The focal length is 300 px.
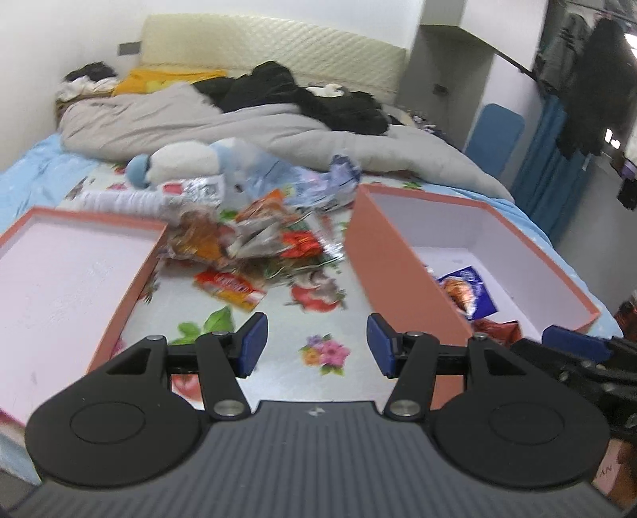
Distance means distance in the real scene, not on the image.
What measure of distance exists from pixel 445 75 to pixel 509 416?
2422mm

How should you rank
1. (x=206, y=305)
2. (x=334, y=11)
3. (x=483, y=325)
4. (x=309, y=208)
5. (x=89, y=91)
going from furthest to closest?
(x=334, y=11), (x=89, y=91), (x=309, y=208), (x=483, y=325), (x=206, y=305)

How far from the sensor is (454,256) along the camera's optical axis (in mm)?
558

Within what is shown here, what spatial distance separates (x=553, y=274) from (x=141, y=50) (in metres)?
2.251

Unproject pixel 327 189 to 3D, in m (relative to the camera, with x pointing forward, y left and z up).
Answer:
(0.565, -0.018, 0.118)

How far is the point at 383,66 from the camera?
1.735m

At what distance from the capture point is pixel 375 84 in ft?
5.911

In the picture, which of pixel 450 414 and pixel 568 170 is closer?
pixel 450 414

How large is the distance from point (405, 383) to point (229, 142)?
56.4 cm

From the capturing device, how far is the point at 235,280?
389 millimetres

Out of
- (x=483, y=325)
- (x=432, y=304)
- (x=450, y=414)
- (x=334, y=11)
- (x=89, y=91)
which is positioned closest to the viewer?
(x=450, y=414)

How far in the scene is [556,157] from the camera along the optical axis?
5.371ft

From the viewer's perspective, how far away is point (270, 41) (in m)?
1.529

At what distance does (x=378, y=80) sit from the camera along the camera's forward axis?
178.8 centimetres

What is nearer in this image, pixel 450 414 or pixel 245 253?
pixel 450 414

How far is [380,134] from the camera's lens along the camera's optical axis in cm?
94.8

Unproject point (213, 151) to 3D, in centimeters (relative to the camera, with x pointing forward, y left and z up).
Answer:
(49.9, 19.2, 18.3)

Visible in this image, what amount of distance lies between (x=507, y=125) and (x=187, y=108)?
171.7 cm

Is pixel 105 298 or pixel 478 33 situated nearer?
pixel 105 298

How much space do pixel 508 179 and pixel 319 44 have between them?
178.2 cm

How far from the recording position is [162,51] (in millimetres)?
1374

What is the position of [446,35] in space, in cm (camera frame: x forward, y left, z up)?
(151.9, -89.2, 150.0)

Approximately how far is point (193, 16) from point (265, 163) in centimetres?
163.1
